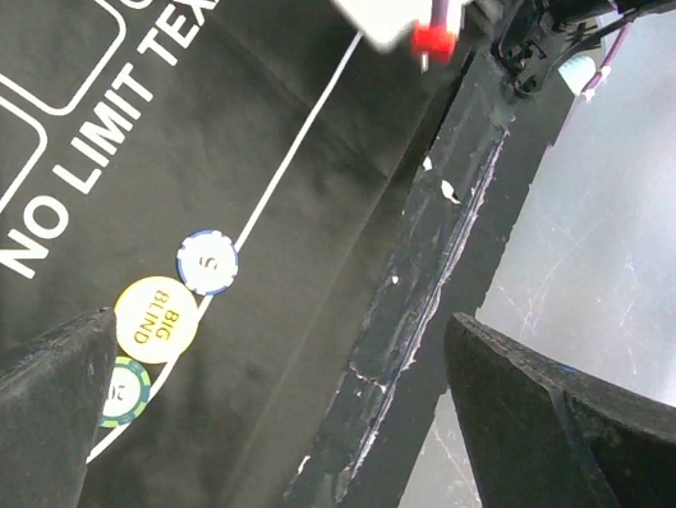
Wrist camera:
1. How far must the arm move sideways so the gripper is aligned with the green poker chip @ column 128, row 388, in centimeters? Format: JSON Positive means right.
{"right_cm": -8.8}
2. Need the left-right offset of the white chip @ column 207, row 262 wrt the fingertips. Answer in centimeters. Format: JSON Positive means right.
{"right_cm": -4.6}
3. remaining fingertip advance to the green poker chip @ column 128, row 388, in centimeters? Format: JSON
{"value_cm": 6.2}
